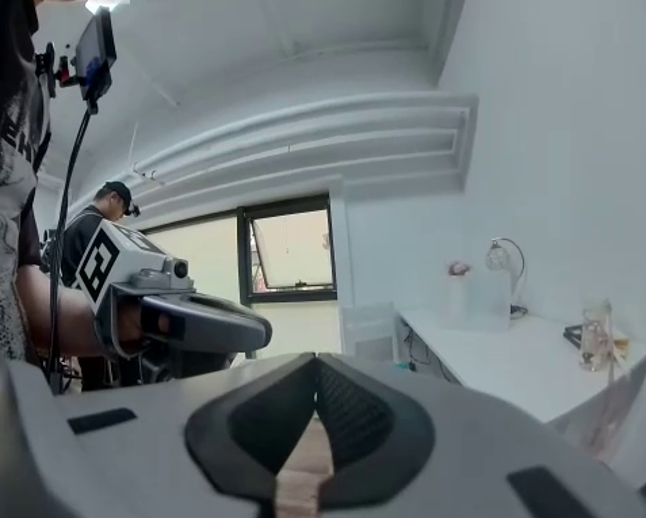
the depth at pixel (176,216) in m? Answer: 1.88
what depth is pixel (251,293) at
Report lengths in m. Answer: 1.84
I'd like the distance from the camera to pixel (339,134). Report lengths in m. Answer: 1.28
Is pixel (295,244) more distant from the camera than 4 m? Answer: No
